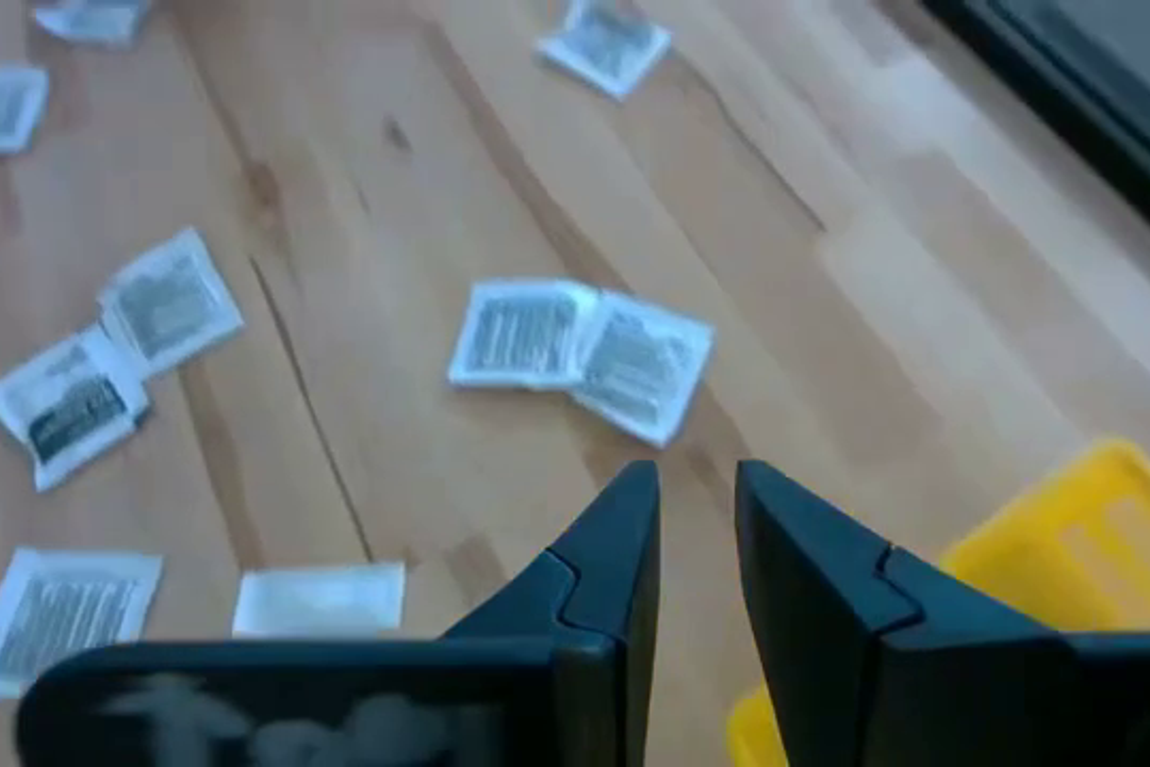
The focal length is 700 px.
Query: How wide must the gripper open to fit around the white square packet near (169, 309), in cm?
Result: It's about 4.9 cm across.
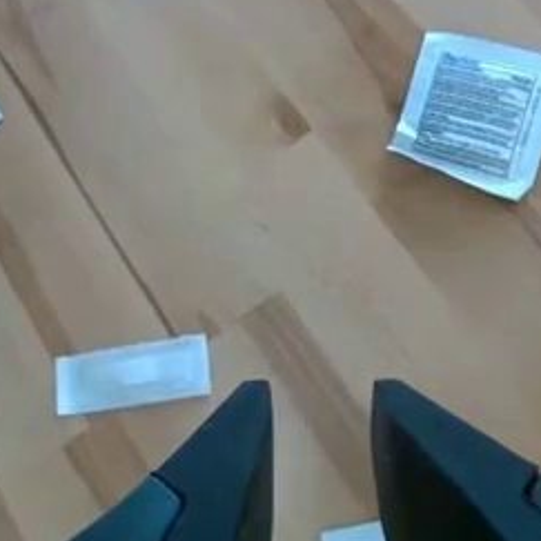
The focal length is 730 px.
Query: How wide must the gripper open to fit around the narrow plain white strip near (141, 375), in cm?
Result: It's about 2.2 cm across.
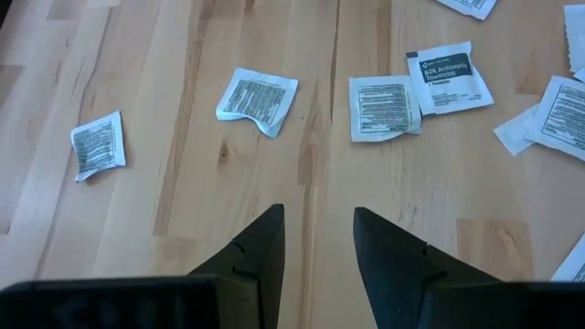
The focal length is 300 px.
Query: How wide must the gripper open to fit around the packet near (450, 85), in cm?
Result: It's about 4.8 cm across.
